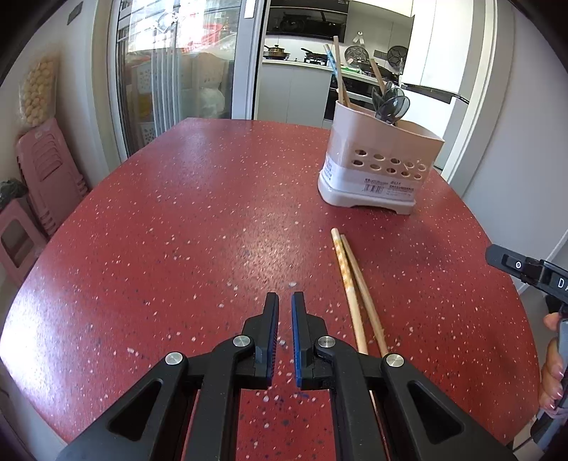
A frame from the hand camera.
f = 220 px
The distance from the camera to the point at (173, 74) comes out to 20.5 in.
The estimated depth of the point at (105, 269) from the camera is 6.8 in.
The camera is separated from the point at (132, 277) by 6.9 in.
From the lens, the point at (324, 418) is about 4.6 in away.
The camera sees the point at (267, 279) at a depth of 7.8 in.
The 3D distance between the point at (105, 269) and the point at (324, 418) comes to 9.7 in.
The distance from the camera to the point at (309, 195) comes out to 11.9 in.
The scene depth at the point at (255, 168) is 13.5 in.
